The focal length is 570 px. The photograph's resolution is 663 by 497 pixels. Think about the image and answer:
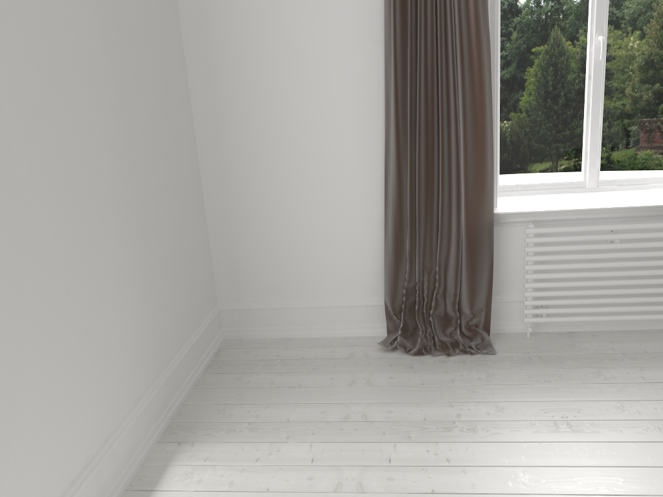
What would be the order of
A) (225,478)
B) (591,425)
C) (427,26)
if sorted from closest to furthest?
(225,478), (591,425), (427,26)

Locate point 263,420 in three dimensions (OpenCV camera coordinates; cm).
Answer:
(-29, 73, 242)

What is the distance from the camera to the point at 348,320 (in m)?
3.17

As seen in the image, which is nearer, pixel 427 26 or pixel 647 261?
pixel 427 26

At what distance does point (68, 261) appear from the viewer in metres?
1.80

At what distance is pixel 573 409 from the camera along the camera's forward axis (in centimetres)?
233

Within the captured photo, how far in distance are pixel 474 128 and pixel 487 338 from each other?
105 centimetres

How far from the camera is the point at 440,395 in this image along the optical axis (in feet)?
8.25

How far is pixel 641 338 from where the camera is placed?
2.90 metres

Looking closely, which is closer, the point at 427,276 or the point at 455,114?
the point at 455,114

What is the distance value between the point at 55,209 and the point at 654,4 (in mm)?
2967

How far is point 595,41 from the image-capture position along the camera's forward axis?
2.96m

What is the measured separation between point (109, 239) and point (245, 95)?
3.88 ft

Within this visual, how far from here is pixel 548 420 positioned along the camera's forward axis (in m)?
2.27

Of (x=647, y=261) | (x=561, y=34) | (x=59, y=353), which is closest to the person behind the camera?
(x=59, y=353)

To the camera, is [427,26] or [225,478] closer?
[225,478]

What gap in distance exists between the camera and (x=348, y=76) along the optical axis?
9.27ft

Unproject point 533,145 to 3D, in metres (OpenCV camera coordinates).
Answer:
(1.11, -0.57, 3.17)

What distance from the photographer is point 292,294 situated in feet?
10.4

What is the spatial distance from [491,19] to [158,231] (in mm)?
1825

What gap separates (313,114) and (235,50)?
492mm

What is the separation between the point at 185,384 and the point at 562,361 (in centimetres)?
178

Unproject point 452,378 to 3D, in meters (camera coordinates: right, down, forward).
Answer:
(0.56, 0.60, 2.65)
